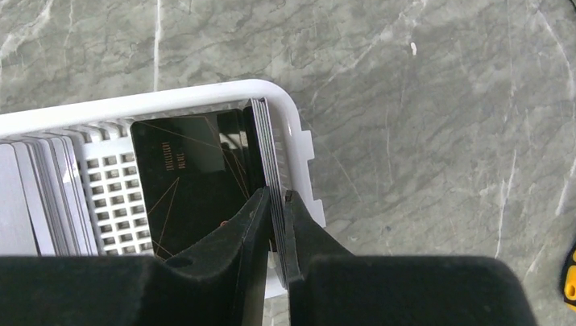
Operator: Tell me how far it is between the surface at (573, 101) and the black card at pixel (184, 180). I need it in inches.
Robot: 10.4 inches.
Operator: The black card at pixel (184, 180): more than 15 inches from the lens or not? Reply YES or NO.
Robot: NO.
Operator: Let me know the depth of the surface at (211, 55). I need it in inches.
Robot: 7.9 inches.
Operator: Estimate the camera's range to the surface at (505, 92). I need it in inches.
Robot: 9.1 inches.
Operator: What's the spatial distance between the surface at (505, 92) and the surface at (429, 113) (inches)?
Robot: 2.2 inches.
